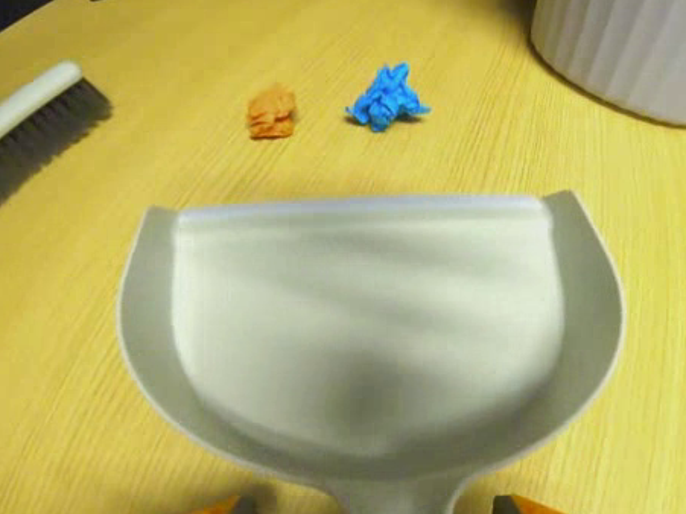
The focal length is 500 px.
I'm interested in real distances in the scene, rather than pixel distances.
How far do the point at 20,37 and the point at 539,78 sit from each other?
661 millimetres

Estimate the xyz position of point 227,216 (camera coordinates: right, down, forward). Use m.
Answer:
(-0.056, -0.023, 0.233)

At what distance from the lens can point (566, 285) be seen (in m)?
0.210

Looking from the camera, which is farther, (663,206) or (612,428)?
(663,206)

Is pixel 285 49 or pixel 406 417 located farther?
pixel 285 49

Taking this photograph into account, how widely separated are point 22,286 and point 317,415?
0.189 meters

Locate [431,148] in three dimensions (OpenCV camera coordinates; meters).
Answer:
(0.054, -0.077, 0.291)

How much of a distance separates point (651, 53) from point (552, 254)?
20.2 centimetres

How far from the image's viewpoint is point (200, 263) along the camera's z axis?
23.1cm

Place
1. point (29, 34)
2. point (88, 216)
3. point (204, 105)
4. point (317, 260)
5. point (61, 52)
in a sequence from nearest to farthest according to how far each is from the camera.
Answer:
point (317, 260)
point (88, 216)
point (204, 105)
point (61, 52)
point (29, 34)

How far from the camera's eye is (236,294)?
22.0 centimetres

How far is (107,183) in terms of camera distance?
283mm

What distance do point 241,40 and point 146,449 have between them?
383 millimetres

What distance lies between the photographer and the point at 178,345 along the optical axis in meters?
0.204

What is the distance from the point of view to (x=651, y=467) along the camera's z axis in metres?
0.163

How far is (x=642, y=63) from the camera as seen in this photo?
27.4 cm

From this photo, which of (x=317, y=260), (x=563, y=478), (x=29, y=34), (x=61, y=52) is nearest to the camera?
(x=563, y=478)

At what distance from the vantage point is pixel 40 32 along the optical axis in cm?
49.9

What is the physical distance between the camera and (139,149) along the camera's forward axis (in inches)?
11.90

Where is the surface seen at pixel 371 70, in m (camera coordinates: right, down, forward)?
(0.020, -0.164, 0.351)

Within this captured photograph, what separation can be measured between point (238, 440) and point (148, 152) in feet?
0.732

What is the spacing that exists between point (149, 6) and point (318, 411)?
56.7 cm
